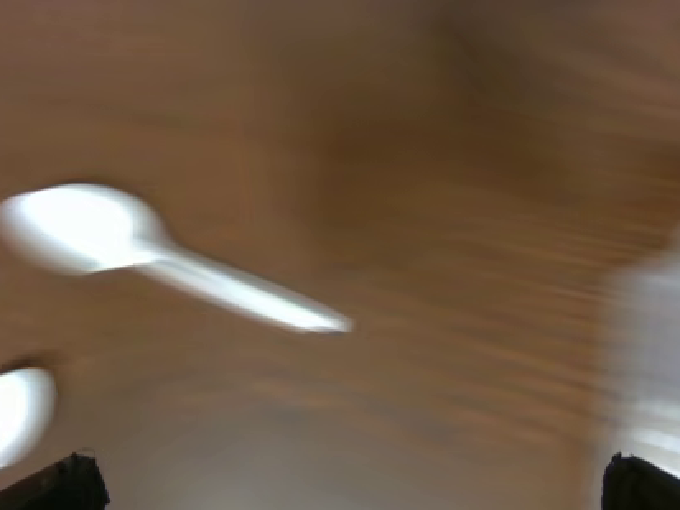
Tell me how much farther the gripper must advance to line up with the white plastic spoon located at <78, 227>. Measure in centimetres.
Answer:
about 19.4 cm
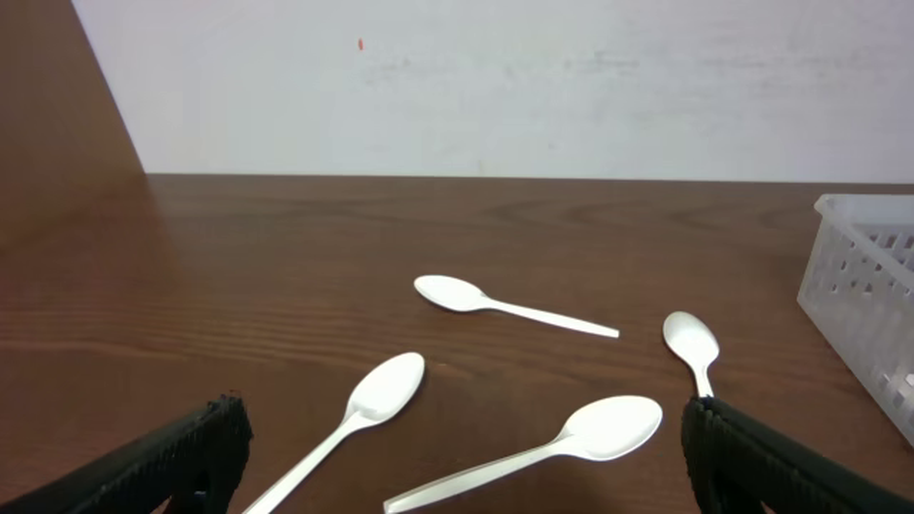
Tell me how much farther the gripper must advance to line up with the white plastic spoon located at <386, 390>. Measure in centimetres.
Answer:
about 16.4 cm
